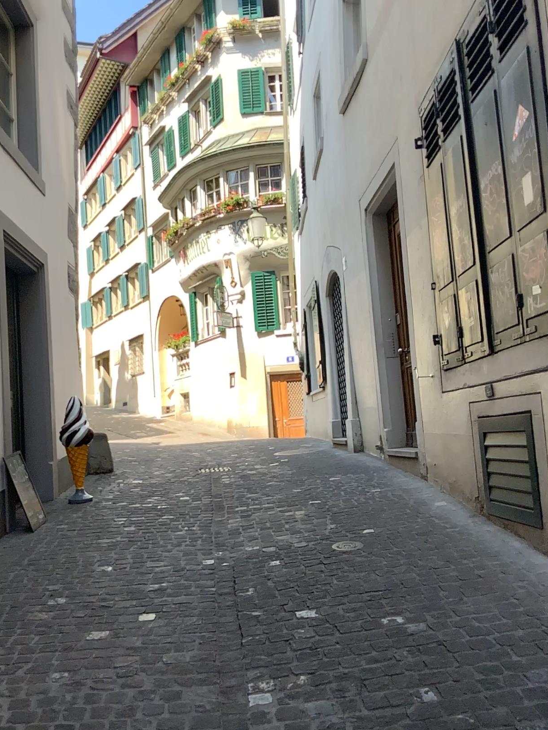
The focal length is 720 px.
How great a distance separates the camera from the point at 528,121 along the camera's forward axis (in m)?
3.62

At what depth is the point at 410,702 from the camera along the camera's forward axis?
2438mm

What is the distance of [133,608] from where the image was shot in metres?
3.53

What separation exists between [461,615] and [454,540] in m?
1.11

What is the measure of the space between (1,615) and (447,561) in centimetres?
232

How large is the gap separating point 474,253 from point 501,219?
49 cm

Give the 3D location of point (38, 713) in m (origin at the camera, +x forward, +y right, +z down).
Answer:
(2.51, -0.83, 1.23)

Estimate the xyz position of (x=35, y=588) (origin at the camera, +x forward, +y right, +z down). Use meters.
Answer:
(3.88, -1.30, 1.22)

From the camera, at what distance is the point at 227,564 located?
4180 millimetres

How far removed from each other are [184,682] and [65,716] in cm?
45

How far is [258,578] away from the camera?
3.91 meters

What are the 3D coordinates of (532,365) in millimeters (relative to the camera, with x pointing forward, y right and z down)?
(3788, 1347, 1)

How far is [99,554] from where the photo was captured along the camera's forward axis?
4.48 metres

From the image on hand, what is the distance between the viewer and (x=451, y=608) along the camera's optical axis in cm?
323

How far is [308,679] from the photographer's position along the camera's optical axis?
268 centimetres

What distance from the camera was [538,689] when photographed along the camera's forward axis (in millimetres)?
2446
